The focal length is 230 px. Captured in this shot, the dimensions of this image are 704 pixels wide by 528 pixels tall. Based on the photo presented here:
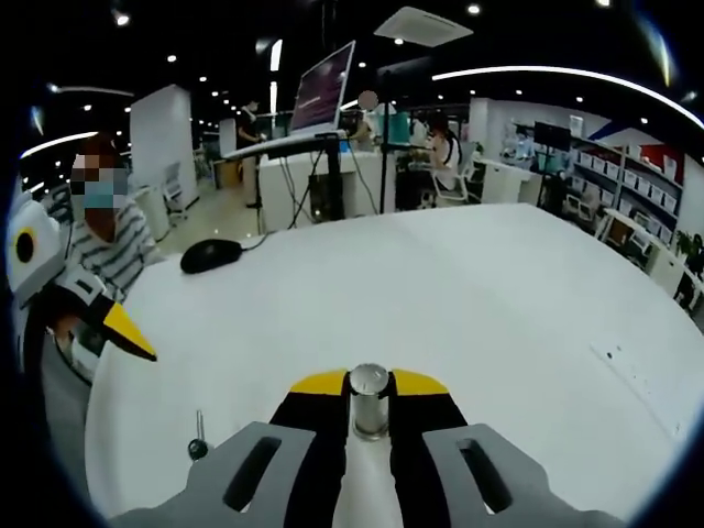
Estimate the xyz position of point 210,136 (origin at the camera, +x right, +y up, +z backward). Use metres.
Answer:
(-3.389, 2.921, -3.733)

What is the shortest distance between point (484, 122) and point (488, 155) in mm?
905

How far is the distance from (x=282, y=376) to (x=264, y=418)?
4.1 cm

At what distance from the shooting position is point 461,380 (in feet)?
0.544

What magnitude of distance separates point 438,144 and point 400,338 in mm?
2008

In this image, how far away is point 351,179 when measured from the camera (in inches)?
76.54

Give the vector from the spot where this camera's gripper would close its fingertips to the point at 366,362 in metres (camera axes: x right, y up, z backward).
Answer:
(-0.001, -0.018, -0.060)

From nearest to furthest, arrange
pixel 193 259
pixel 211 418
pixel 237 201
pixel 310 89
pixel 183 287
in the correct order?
pixel 211 418
pixel 183 287
pixel 193 259
pixel 310 89
pixel 237 201

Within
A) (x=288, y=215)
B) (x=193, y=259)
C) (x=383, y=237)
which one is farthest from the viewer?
(x=288, y=215)

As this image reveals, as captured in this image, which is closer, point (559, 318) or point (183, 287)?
point (559, 318)

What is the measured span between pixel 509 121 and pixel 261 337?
6.232 metres

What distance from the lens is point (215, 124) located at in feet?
12.051

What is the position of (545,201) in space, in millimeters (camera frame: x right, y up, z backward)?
(3179, 1166, -3041)

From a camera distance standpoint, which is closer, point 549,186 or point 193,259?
point 193,259

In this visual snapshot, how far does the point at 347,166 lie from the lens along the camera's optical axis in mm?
1827

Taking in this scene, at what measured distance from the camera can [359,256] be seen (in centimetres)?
34.0

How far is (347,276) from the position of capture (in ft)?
0.971

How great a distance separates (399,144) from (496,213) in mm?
1281

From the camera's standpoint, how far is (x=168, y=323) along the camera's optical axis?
0.203m

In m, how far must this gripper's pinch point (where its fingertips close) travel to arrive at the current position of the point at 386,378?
0.023

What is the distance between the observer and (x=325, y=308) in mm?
244

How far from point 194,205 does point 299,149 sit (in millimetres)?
4485

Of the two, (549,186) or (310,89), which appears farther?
(549,186)

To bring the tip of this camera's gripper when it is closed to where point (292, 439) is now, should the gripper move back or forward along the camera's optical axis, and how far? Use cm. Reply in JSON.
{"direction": "back", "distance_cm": 7.4}

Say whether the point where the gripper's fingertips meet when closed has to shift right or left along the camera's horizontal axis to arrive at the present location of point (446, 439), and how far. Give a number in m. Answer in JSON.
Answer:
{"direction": "right", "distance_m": 0.019}

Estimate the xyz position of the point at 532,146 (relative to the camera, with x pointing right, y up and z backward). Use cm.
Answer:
(323.5, 232.1, -311.0)

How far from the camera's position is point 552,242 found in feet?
1.380
